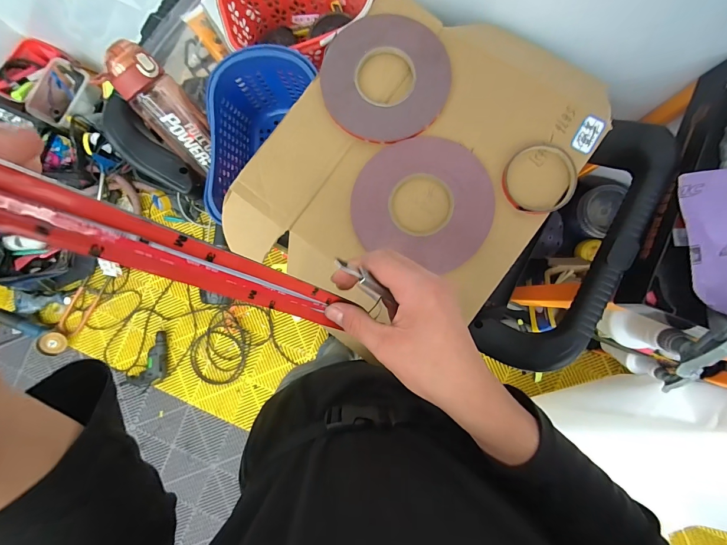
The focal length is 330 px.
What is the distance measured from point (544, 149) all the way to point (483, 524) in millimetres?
416

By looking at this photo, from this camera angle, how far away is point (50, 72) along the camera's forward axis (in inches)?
53.32

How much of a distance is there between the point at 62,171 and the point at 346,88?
4.874 feet

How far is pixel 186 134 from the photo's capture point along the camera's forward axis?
19.07 inches

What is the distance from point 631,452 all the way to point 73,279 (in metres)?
2.25

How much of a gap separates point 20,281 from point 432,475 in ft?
5.82

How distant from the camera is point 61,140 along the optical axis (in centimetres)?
130.6

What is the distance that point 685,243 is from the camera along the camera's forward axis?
1.358 ft

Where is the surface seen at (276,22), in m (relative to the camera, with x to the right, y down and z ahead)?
(-0.149, -0.430, 0.571)

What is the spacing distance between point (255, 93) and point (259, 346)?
1.09 metres

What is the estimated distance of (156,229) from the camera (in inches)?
6.32

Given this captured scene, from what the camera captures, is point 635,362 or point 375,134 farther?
point 635,362

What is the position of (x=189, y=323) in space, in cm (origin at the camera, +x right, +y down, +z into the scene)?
(-74.5, 21.8, 142.1)

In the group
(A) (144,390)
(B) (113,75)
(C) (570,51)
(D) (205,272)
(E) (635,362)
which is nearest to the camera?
(D) (205,272)

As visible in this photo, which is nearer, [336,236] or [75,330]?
[336,236]

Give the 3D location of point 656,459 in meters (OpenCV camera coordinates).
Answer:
(0.942, 0.601, 1.070)

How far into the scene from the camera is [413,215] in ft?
1.43

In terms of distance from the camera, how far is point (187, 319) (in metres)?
1.42

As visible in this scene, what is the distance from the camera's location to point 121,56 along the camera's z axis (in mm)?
427

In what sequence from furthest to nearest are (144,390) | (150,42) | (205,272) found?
(144,390), (150,42), (205,272)

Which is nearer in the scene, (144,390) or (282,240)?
(282,240)

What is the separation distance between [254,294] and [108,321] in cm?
162.4

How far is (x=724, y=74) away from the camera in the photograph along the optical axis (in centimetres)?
41.4
